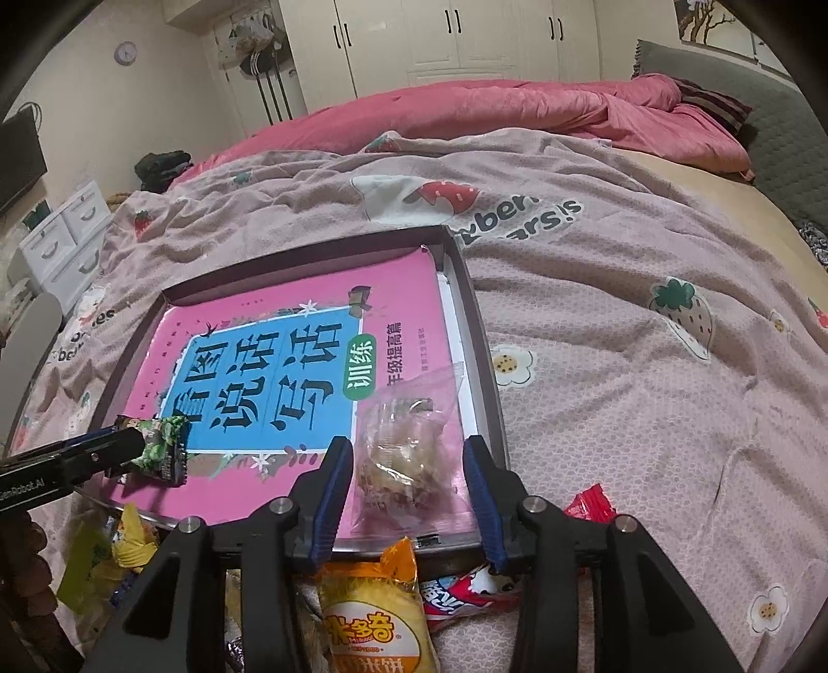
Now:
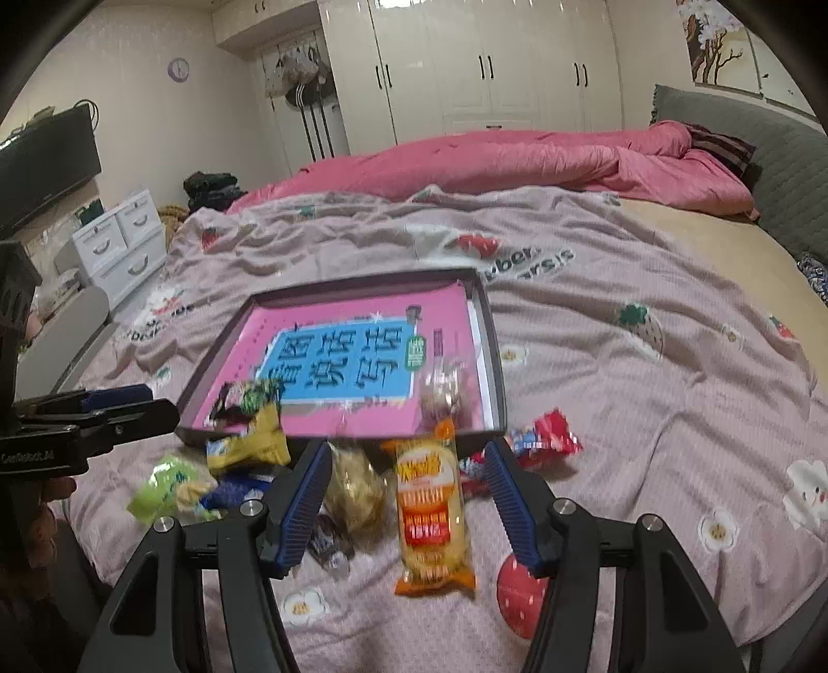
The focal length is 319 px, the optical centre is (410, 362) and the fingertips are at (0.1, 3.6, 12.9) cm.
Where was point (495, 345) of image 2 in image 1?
[483, 344]
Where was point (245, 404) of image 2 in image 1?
[139, 461]
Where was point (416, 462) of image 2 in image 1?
[353, 621]
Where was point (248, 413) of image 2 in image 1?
[146, 473]
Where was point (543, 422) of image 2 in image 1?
[575, 507]
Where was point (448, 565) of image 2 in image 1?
out of view
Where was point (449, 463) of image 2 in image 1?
[409, 624]
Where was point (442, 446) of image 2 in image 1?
[396, 591]
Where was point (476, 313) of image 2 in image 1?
[452, 294]
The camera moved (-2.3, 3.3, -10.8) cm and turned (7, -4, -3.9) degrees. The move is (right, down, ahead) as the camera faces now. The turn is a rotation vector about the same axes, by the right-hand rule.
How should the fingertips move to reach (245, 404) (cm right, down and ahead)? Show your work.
Same point in image 1: (139, 461)
Lens distortion: too large to triangulate
Depth ~ 25.4 cm
Right of the camera ~ -14.6 cm
Down from the camera ~ 3.7 cm
Offset = (right, down, depth) - fingertips = (-14.6, 3.7, 25.4) - (0.1, 3.6, 12.9) = (-14.7, 0.1, 12.5) cm
Between the fingers? no
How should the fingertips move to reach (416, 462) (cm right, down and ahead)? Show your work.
Same point in image 1: (353, 621)
Lens distortion: too large to triangulate
Depth ~ 17.6 cm
Right of the camera ~ 0.4 cm
Down from the camera ~ 5.7 cm
Offset = (right, down, depth) - fingertips = (0.4, 5.7, 17.6) - (0.1, 3.6, 12.9) = (0.3, 2.1, 4.7) cm
Between the fingers? no
